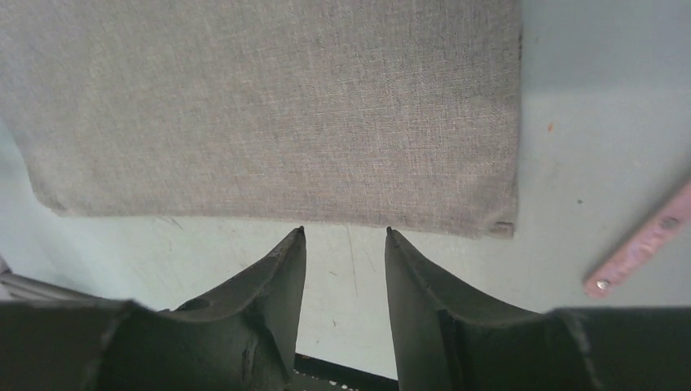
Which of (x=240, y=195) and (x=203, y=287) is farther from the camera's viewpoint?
(x=203, y=287)

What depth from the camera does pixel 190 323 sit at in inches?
1.59

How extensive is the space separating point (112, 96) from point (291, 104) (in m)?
0.18

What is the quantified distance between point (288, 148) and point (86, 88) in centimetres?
20.2

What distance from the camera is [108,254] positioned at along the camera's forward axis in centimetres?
42.8

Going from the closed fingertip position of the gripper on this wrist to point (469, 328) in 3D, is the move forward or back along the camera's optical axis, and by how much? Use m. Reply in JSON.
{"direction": "back", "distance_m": 0.102}

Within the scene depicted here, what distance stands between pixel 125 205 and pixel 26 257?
349mm

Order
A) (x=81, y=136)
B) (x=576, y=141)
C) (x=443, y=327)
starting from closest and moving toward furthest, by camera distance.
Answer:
(x=443, y=327), (x=576, y=141), (x=81, y=136)

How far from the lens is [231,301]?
7.5 cm

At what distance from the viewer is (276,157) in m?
0.25

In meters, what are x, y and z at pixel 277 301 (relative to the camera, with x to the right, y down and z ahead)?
(-0.018, 0.026, 0.087)

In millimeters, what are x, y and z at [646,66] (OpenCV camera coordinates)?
(126, -55, 147)

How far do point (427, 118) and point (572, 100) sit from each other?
69 mm

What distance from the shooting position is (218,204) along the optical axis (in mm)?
297

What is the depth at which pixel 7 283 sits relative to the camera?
636mm

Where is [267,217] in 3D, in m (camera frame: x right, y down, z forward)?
(-0.064, 0.017, 0.280)

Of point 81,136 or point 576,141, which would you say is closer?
point 576,141

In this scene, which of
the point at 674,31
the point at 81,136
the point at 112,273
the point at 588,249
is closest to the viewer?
the point at 674,31

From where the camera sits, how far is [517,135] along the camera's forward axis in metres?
0.18

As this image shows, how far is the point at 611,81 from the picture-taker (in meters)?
0.15

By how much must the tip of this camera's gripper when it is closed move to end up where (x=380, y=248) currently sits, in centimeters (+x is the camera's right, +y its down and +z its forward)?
(2.5, 2.1, 10.2)

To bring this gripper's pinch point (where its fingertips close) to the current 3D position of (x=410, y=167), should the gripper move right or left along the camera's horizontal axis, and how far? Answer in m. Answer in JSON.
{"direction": "right", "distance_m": 0.039}

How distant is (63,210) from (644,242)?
0.55m

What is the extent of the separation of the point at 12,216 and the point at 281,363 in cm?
61.0

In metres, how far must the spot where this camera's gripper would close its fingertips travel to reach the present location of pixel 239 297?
0.07

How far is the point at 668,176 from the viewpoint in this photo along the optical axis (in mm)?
162
